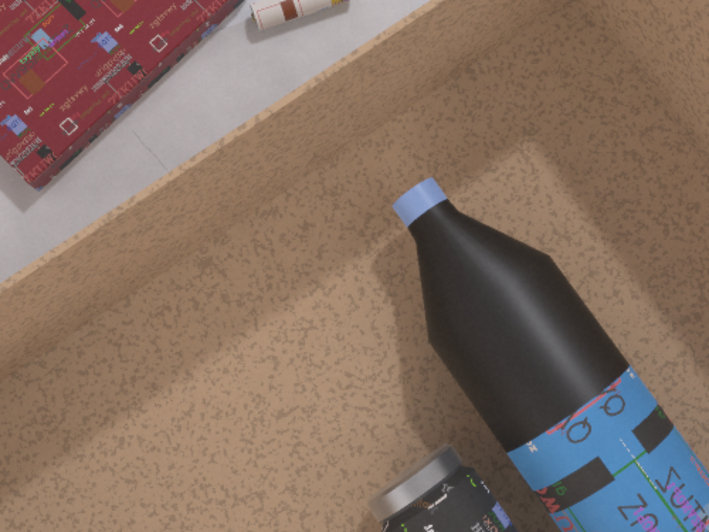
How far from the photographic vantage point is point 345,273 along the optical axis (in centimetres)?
70.6

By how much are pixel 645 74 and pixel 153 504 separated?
1.345ft

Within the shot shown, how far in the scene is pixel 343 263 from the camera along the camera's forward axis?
707 mm

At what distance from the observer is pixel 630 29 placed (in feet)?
2.26

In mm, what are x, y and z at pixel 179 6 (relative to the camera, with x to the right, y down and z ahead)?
(-112, -166, 709)

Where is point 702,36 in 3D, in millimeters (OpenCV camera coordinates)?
(194, -128, 612)

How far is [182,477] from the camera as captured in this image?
688mm

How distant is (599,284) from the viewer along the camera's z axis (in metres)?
0.70

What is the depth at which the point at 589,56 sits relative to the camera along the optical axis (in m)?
0.73

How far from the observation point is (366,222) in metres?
0.71

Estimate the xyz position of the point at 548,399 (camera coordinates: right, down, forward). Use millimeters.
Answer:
(106, 73, 608)

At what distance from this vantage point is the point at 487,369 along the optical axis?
2.035 feet

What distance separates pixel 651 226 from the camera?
2.327 feet
